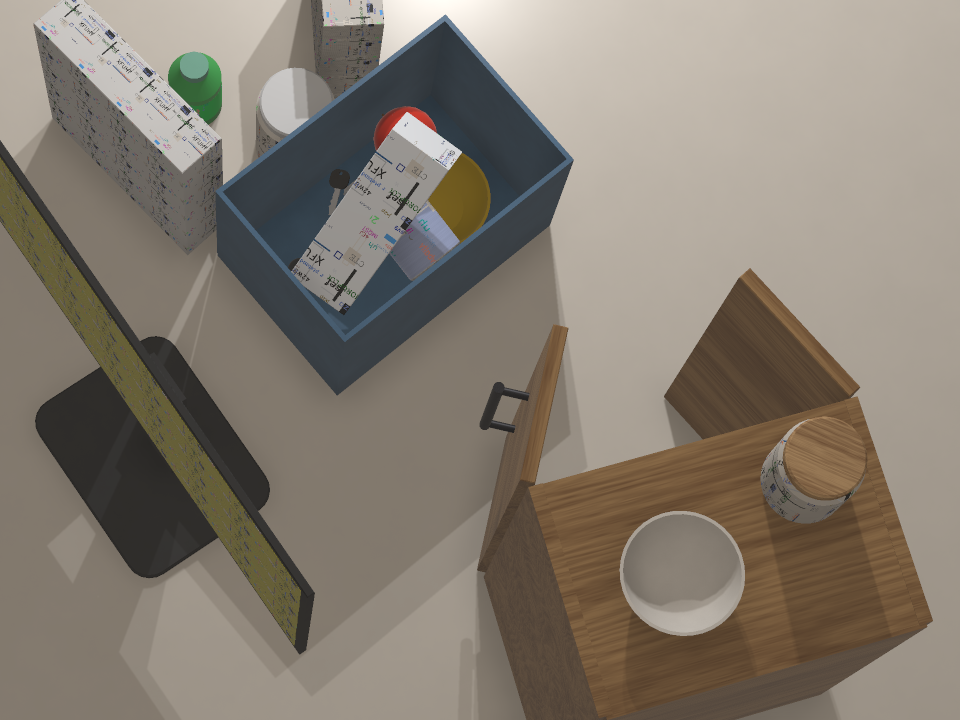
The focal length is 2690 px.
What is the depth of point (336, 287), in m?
2.730
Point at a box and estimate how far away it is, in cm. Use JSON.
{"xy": [375, 212], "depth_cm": 269.6}
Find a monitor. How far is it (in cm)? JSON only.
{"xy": [168, 437], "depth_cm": 253.1}
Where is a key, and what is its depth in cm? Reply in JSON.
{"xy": [338, 186], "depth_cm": 280.2}
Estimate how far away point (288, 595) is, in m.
2.427
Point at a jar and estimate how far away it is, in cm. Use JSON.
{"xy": [814, 469], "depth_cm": 228.6}
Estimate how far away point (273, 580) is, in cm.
246.1
